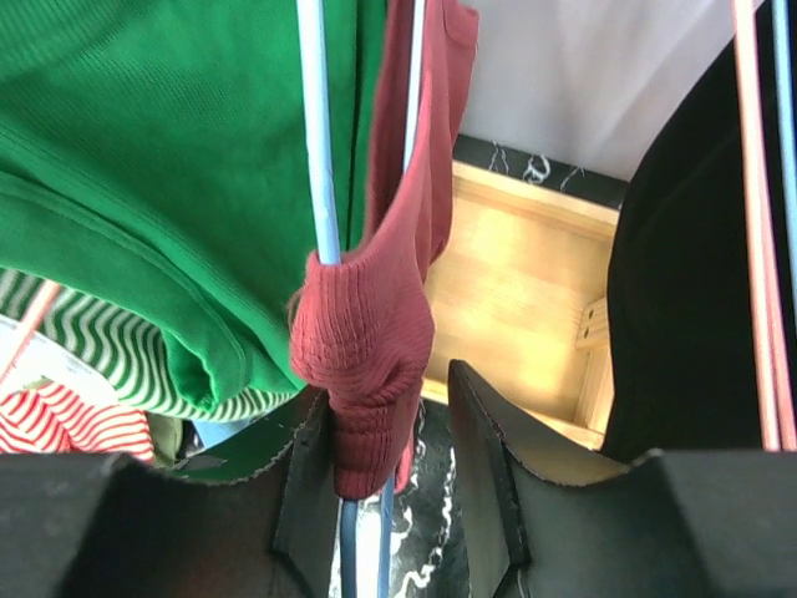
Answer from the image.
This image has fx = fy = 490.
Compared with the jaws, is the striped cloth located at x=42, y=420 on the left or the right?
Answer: Left.
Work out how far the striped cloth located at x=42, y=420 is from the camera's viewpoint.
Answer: 15.3in.
